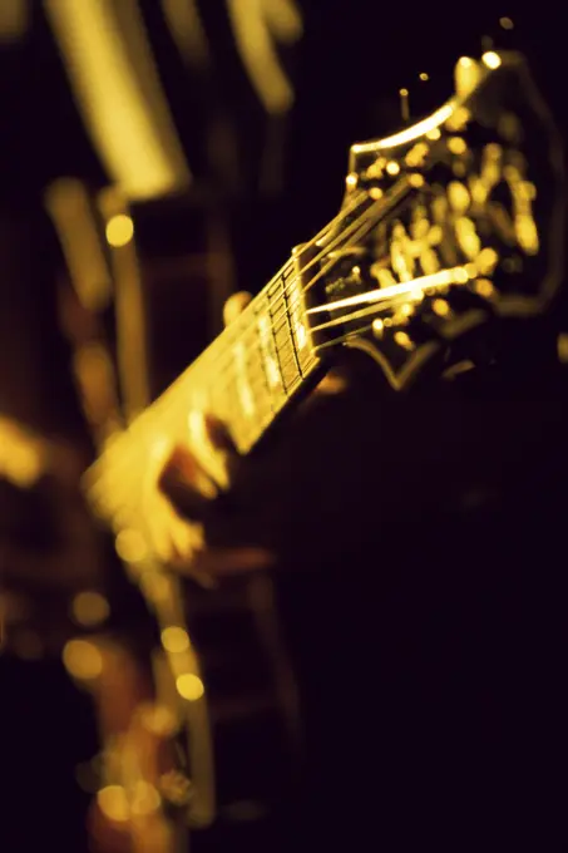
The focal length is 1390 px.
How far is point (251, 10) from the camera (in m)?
1.550
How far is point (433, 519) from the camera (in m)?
1.112
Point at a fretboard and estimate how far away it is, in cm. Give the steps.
Location: (220, 392)
Edges: (94, 502), (305, 314)
Size in pixels = sqrt((305 - 94)^2 + (502 - 314)^2) = 283 px
Real size: about 20.9 cm
Distance = focal length * real size / size in pixels = 1390 * 20.9 / 283 = 102.7 cm
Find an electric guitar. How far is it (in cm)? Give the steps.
Location: (374, 296)
Edges: (148, 597), (531, 83)
Size in pixels = sqrt((531 - 148)^2 + (597 - 83)^2) = 641 px
Real size: about 38.2 cm
Distance = focal length * real size / size in pixels = 1390 * 38.2 / 641 = 82.8 cm
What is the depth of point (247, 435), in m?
1.010
